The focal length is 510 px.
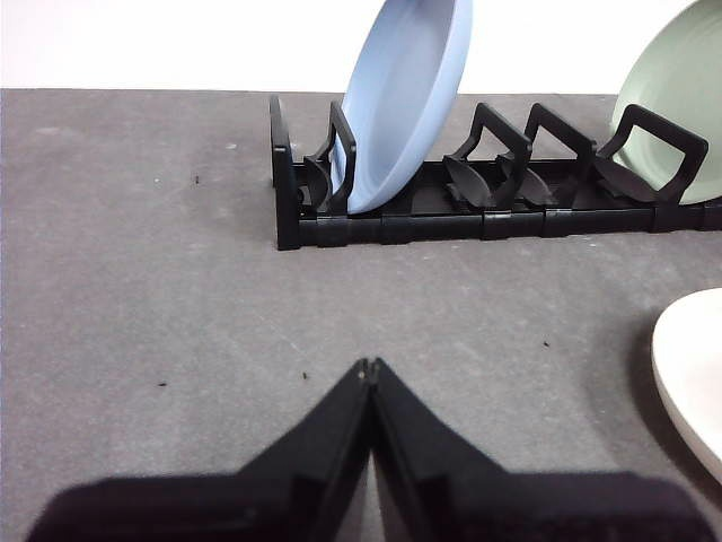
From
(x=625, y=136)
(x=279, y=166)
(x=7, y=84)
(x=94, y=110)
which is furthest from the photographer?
(x=7, y=84)

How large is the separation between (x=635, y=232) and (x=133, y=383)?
1.317ft

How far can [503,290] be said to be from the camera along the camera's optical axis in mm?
358

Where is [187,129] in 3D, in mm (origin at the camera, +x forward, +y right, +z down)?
(561, -198, -155)

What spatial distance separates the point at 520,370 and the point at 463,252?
0.407ft

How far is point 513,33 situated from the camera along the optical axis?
732mm

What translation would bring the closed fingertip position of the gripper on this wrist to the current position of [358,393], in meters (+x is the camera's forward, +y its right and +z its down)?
(-0.015, -0.003, -0.004)

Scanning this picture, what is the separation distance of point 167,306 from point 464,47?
24.0cm

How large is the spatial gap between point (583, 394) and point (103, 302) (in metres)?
0.289

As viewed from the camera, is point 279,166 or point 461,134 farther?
point 461,134

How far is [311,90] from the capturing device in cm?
71.8

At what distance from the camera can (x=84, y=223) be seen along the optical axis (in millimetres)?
389

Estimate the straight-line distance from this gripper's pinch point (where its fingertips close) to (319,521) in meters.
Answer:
0.053

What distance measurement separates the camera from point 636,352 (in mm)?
315

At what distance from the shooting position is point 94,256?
0.356 meters

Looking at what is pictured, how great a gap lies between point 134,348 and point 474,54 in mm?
639

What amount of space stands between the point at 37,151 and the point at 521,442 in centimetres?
49.5

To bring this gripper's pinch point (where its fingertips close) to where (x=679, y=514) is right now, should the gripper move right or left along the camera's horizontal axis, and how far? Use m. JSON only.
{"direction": "right", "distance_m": 0.030}

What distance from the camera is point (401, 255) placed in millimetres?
386

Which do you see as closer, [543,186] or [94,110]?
[543,186]

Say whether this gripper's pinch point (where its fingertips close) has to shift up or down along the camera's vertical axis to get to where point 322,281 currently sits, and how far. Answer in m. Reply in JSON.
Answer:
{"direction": "up", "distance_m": 0.023}

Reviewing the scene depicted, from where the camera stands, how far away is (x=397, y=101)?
1.375 ft

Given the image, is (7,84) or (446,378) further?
(7,84)

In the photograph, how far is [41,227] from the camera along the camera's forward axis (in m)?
0.381

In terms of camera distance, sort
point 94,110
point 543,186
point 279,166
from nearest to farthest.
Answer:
point 279,166 → point 543,186 → point 94,110

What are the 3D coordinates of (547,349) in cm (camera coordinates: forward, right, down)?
(31.2, 10.8, 4.7)

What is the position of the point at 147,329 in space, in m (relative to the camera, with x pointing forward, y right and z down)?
(0.301, -0.130, 0.034)
